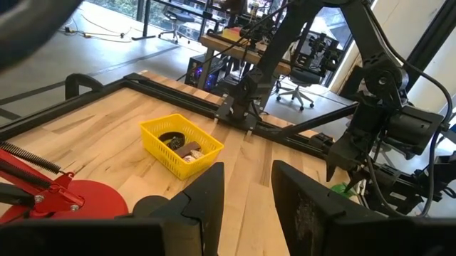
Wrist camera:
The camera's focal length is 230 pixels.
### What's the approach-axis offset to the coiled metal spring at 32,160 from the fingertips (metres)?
0.130 m

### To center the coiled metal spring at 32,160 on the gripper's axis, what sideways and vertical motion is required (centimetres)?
Left 23.0 cm, down 6.3 cm

